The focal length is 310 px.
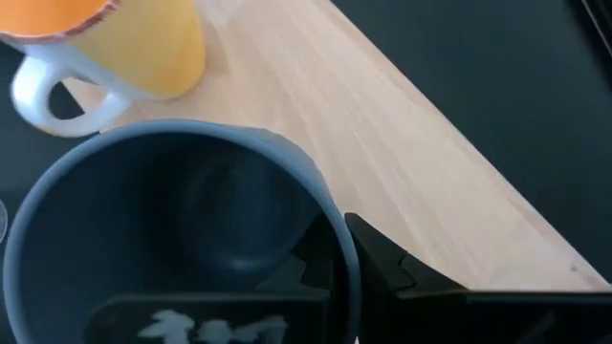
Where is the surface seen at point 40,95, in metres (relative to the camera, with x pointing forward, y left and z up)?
(0.149, 0.131, 0.038)

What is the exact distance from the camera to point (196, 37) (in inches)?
7.24

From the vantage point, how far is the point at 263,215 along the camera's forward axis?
14.7cm

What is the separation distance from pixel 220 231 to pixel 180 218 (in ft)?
0.063

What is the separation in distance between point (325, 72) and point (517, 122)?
5.70 inches

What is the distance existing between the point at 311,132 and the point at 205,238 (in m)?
0.107

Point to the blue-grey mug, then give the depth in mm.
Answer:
[192, 220], 142 mm

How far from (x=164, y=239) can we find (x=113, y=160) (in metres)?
0.053

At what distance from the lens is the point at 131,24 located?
13.3cm

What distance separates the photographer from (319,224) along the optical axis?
0.301 ft

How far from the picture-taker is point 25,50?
0.430ft

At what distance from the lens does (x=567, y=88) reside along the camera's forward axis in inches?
8.86

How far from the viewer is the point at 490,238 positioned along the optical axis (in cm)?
20.1

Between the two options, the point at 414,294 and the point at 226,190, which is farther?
the point at 226,190

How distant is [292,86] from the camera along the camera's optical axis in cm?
22.3

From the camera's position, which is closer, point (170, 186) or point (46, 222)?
point (46, 222)

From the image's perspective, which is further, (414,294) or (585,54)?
(585,54)

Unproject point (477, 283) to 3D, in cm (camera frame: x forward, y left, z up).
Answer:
(19.7, -11.0, -7.2)
